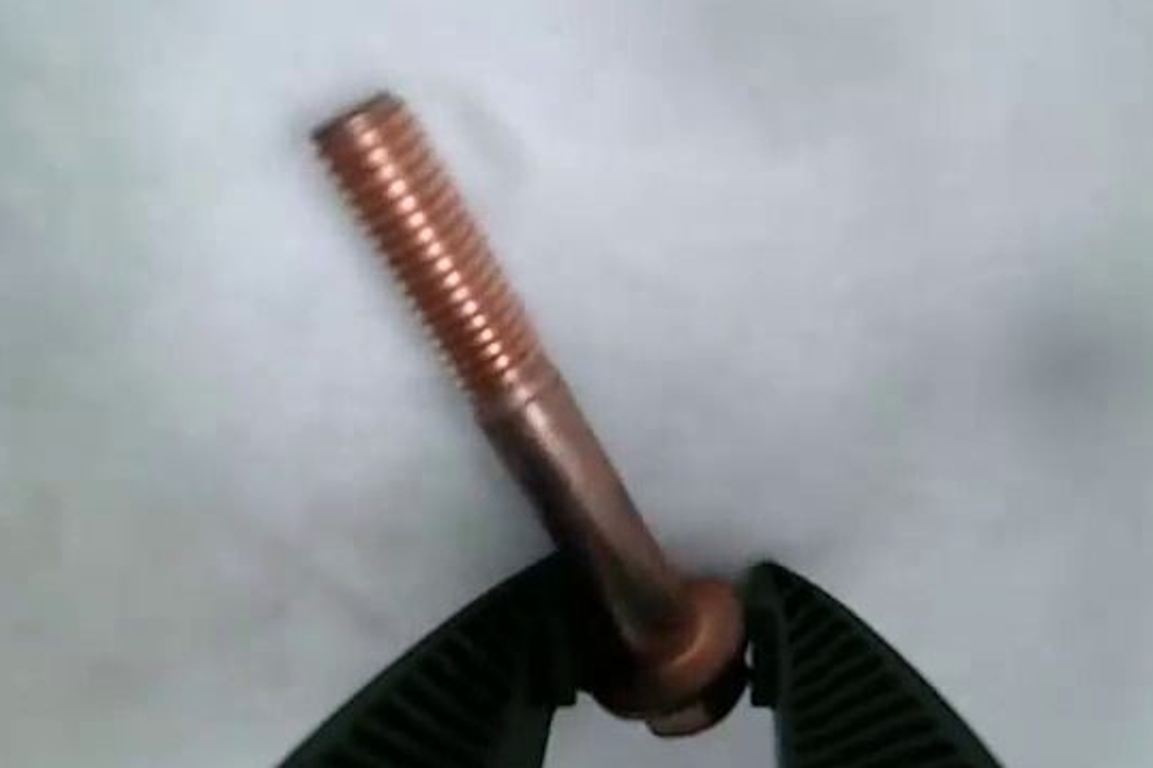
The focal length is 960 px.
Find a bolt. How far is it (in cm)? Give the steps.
Pixel: (481, 342)
Endpoints: (387, 95), (706, 727)
Size in pixels = sqrt((706 - 387)**2 + (727 - 95)**2) = 708 px
True size ~ 8.5 cm
Depth = focal length * true size / size in pixels = 960 * 8.5 / 708 = 11.5 cm
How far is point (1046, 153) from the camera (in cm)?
11.1
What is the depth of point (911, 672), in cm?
10.6
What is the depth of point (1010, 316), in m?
0.121
